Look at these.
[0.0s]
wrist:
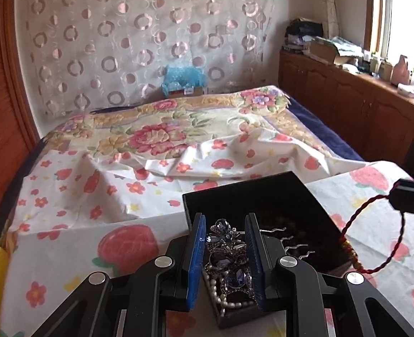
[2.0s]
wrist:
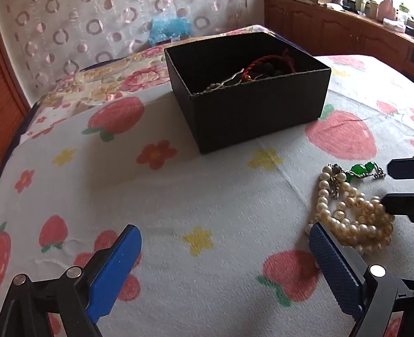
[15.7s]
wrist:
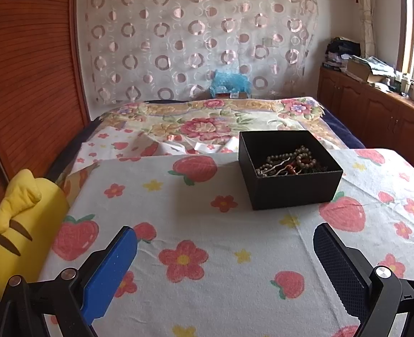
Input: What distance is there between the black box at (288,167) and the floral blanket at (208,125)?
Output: 91.9 centimeters
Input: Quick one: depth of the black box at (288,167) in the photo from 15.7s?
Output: 31.7 centimeters
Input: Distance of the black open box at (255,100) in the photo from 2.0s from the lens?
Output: 15.9 centimeters
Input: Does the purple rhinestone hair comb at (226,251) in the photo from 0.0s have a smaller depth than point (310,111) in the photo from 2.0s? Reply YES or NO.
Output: YES
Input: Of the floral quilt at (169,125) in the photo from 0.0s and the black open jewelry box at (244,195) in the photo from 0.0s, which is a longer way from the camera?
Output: The floral quilt
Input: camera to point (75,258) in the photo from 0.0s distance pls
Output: 22.2 centimeters
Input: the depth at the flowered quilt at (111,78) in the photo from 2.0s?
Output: 104.0 centimeters
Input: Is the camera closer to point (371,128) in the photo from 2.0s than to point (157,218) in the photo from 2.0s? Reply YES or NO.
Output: NO
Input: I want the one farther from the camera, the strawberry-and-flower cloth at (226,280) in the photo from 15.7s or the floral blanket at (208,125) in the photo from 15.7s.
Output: The floral blanket
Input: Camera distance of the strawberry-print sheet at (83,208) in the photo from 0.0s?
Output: 56.5 centimeters
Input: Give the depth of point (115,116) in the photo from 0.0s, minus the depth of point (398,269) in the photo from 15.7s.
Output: 100.9 centimeters
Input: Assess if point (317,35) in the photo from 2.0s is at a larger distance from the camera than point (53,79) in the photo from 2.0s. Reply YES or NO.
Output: NO
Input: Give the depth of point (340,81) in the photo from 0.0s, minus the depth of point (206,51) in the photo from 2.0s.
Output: 107.8 centimeters
